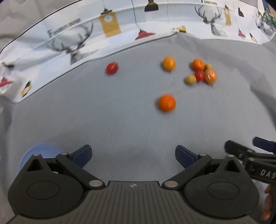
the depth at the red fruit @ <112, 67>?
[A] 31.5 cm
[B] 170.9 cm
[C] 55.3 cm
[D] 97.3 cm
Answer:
A
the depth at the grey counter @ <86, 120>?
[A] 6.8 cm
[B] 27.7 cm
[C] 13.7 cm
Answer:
B
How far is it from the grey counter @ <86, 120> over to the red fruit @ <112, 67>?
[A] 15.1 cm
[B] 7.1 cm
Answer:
A
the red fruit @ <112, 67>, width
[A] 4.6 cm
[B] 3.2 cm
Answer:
B
